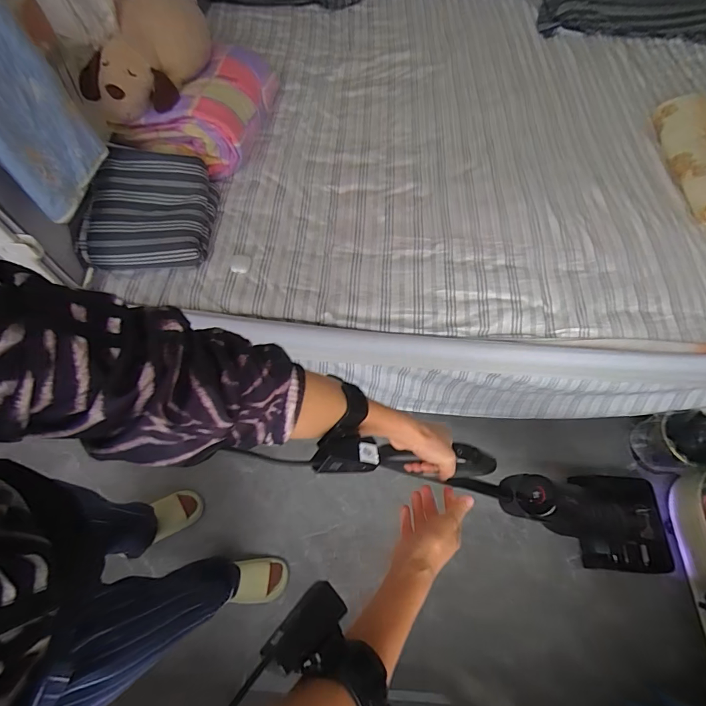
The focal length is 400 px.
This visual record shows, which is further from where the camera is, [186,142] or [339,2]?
[339,2]

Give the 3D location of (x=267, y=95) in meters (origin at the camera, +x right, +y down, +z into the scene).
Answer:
(-0.264, -0.798, 1.240)

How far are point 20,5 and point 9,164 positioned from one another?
38.2 cm

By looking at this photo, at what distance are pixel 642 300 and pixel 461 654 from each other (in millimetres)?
1100

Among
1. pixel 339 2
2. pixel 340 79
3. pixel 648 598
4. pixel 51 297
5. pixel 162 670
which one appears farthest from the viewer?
pixel 339 2

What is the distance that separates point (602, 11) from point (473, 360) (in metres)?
1.574

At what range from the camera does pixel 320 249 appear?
102.7cm

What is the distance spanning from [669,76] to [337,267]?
1.443m

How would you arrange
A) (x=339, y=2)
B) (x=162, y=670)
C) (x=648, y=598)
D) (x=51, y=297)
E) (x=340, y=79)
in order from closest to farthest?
1. (x=51, y=297)
2. (x=162, y=670)
3. (x=648, y=598)
4. (x=340, y=79)
5. (x=339, y=2)

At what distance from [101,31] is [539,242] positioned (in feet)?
3.716

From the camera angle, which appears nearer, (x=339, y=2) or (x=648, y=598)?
(x=648, y=598)

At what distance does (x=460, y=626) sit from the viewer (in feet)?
3.952

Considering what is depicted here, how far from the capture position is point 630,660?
1.084m

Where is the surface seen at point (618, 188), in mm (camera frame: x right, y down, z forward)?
(739, -456, 1114)

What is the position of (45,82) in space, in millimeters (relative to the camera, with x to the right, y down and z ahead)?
(-552, -486, 719)

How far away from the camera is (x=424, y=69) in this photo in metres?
1.394

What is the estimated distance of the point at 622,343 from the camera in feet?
2.957

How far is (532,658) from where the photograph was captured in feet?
3.712

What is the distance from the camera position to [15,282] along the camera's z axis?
0.221 m

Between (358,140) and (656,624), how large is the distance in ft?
5.307

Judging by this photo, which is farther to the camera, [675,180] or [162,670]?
[675,180]

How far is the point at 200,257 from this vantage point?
0.954m

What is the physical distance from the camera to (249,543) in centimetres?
120.7
